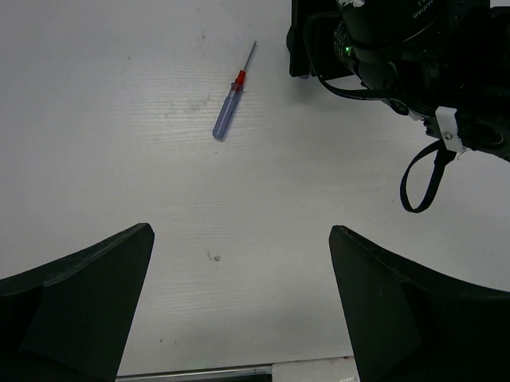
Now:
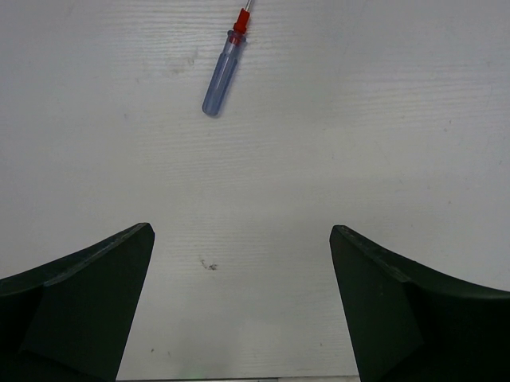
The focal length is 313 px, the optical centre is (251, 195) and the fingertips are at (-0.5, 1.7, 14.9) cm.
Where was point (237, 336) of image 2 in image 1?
[236, 323]
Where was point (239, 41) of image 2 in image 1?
[239, 90]
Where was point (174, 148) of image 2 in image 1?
[190, 162]
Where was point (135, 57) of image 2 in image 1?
[165, 100]
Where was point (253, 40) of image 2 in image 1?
[248, 90]
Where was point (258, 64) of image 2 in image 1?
[252, 105]
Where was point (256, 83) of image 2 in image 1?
[250, 117]
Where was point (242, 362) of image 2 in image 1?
[240, 349]
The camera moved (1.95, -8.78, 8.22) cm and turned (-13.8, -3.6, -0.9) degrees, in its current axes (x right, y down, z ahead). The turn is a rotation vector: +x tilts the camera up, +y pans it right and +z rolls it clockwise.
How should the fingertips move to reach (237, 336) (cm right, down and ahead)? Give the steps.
In image 1: (236, 323)
Lens distortion: small
Corrected for the turn = (236, 323) rotated by (13.8, 3.6, 0.9) degrees = (255, 241)
Shift in y = 241 - 336 = -95 px
Pixels from centre = 241 - 195 = 46 px
Depth = (focal length · move down - pixels from centre · move ahead) / shift = (313 · (-8.78) - 46 · 8.22) / (-95) = (-2748.14 - 378.12) / (-95) = -3126.26 / (-95) = 32.9 cm
Right of the camera ≈ -1.6 cm
Down from the camera ≈ 14.9 cm
From the fingertips = (right, down, depth) - fingertips = (-1.6, 14.9, 32.9) - (-0.5, 1.7, 14.9) = (-1.1, 13.2, 18.0) cm
Would the fingertips close on that exact spot? no
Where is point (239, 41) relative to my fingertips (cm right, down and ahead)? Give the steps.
In image 1: (239, 90)
Lens distortion: small
Corrected for the turn = (239, 90) rotated by (13.8, 3.6, 0.9) degrees = (261, -3)
Shift in y = -3 - 41 = -44 px
Pixels from centre = -3 - 195 = -198 px
Depth = (focal length · move down - pixels from centre · move ahead) / shift = (313 · (-8.78) - (-198) · 8.22) / (-44) = (-2748.14 - (-1627.56)) / (-44) = -1120.58 / (-44) = 25.5 cm
Right of the camera ≈ -1.0 cm
Down from the camera ≈ -12.7 cm
From the fingertips = (right, down, depth) - fingertips = (-1.0, -12.7, 25.5) - (-0.5, 1.7, 14.9) = (-0.5, -14.4, 10.6) cm
Would the fingertips close on that exact spot? no
